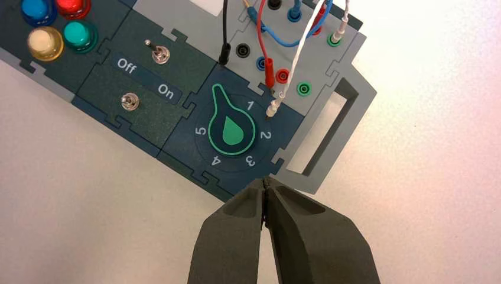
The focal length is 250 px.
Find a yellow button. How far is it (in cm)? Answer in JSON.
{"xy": [45, 43], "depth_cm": 23.4}
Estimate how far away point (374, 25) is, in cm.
32.5
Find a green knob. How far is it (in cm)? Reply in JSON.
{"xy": [230, 131], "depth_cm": 21.8}
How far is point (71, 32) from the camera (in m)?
0.232
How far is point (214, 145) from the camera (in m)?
0.217
